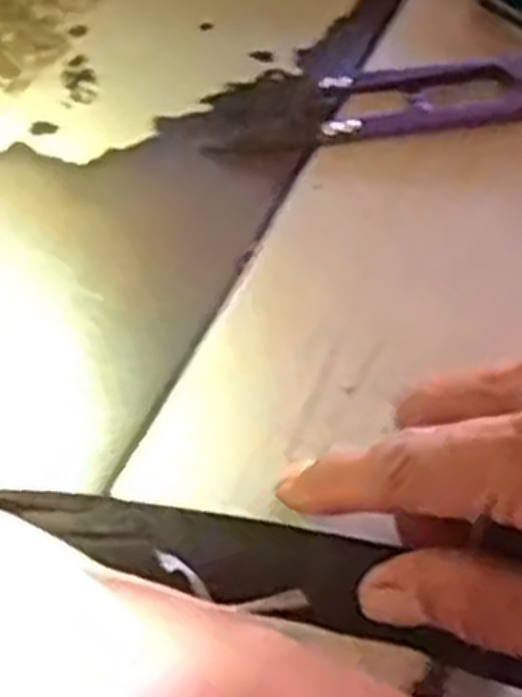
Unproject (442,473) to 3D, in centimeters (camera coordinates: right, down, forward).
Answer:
(3.8, 2.6, 23.0)

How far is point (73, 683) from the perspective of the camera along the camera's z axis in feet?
0.87

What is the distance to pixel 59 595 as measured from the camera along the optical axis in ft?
0.90

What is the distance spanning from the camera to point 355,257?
1.036ft

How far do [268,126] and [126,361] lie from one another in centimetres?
8.3

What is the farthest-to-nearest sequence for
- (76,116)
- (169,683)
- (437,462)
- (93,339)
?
(76,116)
(93,339)
(169,683)
(437,462)

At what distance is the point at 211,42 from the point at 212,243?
7.2 centimetres

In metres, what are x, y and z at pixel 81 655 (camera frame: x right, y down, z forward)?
(-0.042, 0.072, 0.268)

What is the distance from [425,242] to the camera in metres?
0.32

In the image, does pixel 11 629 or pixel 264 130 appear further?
pixel 264 130

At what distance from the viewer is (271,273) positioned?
12.37 inches

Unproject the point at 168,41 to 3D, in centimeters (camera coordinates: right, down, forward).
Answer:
(-2.9, -9.6, 34.7)

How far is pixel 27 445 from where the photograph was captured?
0.29 m

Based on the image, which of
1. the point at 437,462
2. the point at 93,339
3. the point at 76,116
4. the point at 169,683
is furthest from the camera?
the point at 76,116

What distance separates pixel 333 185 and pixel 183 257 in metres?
0.05

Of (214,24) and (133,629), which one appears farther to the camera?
(214,24)

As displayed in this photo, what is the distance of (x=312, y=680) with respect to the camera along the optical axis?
10.48 inches

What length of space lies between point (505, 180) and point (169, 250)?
99 millimetres

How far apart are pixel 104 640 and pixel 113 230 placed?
11.5cm

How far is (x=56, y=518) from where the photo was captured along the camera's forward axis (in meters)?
0.28

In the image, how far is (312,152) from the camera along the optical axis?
32.4 centimetres

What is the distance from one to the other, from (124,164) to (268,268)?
5.5cm

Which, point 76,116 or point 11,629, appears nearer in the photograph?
point 11,629
